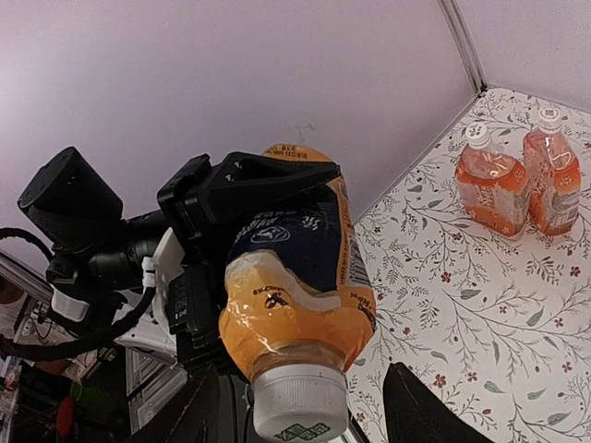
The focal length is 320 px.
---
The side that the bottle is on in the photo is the right.
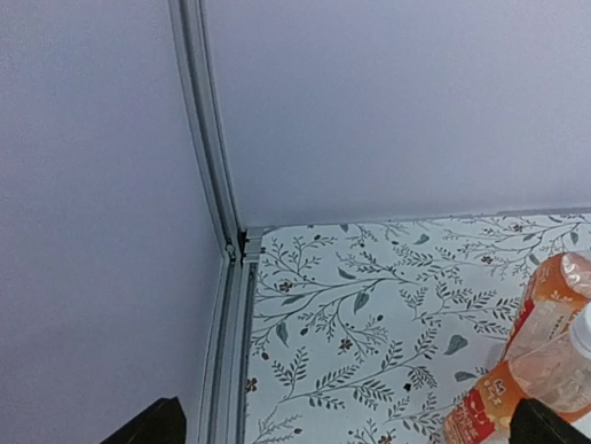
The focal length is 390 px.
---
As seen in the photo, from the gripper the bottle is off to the right.
